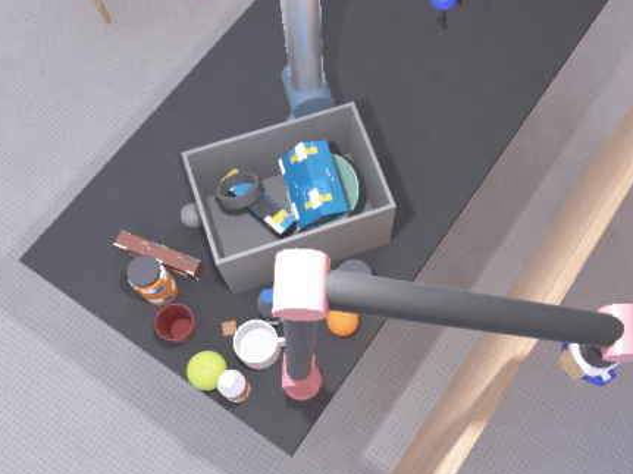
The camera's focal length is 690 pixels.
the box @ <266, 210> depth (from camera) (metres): 1.50
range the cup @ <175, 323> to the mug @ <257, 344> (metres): 0.19
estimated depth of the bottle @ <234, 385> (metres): 1.39
